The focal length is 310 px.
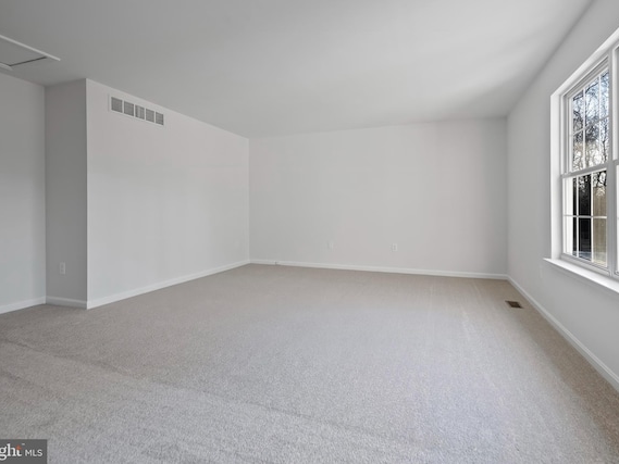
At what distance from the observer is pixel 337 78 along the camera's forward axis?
353cm

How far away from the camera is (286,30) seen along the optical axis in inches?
102

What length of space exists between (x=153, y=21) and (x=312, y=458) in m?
3.16

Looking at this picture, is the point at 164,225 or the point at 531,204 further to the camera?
the point at 164,225

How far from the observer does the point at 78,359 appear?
238 centimetres

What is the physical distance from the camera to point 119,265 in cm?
403

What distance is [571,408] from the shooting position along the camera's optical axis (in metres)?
1.65

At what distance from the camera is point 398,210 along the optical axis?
5.54 meters

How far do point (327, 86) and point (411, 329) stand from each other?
9.69 feet

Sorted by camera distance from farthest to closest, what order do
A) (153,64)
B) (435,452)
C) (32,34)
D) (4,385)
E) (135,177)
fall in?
1. (135,177)
2. (153,64)
3. (32,34)
4. (4,385)
5. (435,452)

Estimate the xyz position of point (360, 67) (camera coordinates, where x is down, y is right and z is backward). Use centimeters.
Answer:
(-175, 55, -324)

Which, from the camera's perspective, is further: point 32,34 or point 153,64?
point 153,64

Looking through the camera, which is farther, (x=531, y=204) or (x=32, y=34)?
(x=531, y=204)

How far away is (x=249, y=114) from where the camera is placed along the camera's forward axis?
4.95 metres

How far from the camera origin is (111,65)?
3.28m

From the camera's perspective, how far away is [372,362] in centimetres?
226

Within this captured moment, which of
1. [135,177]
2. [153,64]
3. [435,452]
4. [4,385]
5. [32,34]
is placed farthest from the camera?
[135,177]

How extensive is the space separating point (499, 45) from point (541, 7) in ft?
1.76

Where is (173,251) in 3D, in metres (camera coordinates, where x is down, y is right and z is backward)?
(0.30, -2.11, -4.85)

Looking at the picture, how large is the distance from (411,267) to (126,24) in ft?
16.5

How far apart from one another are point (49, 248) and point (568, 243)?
19.0 ft

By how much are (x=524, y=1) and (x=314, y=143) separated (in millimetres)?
4219

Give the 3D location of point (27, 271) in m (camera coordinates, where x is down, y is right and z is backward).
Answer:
(0.46, -3.33, -3.76)
